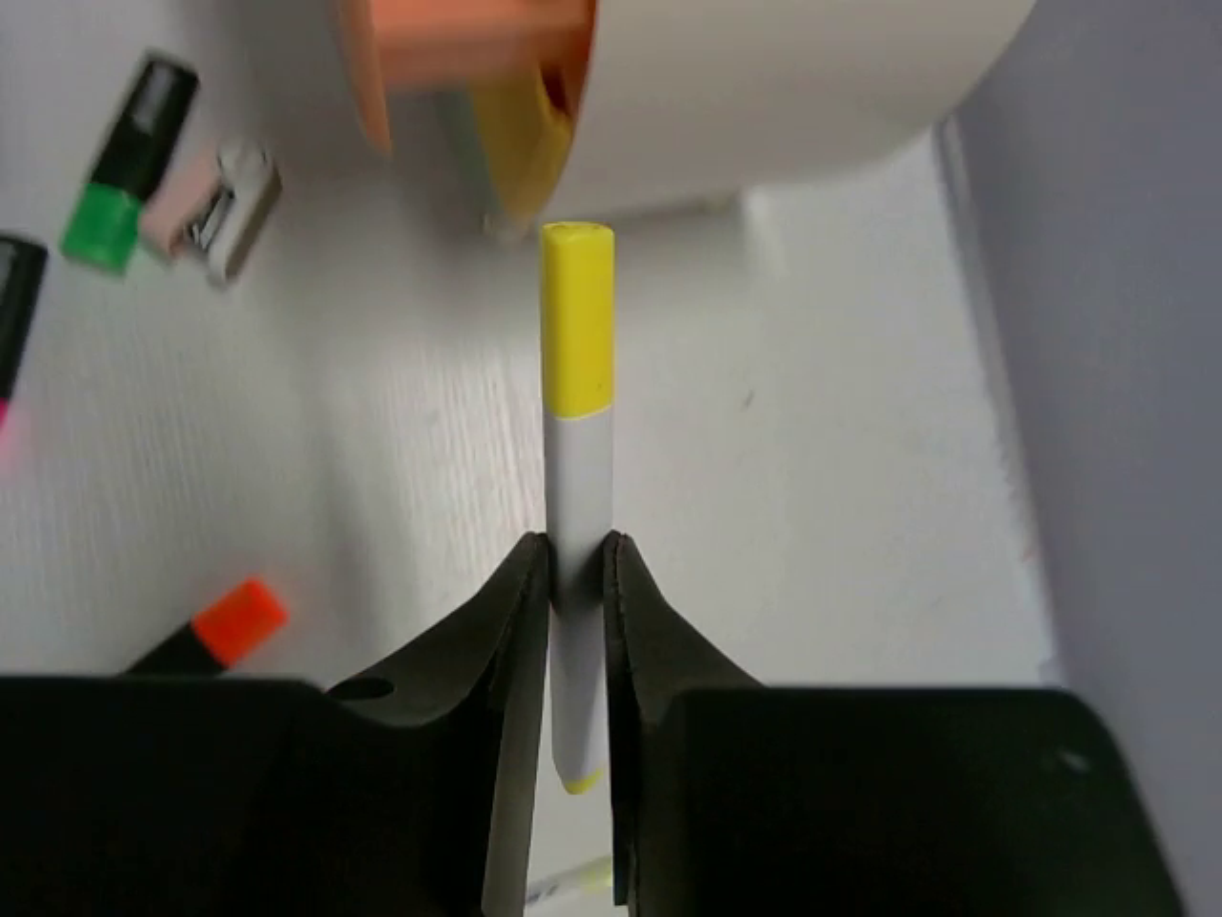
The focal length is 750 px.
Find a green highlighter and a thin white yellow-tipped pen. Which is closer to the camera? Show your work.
Green highlighter: at (100, 237), depth ~ 32.9 cm
Thin white yellow-tipped pen: at (575, 249), depth ~ 11.7 cm
Compare the depths: 11.7 < 32.9
Closer: thin white yellow-tipped pen
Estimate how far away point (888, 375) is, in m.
0.461
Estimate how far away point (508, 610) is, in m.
0.104
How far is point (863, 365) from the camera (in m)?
0.457
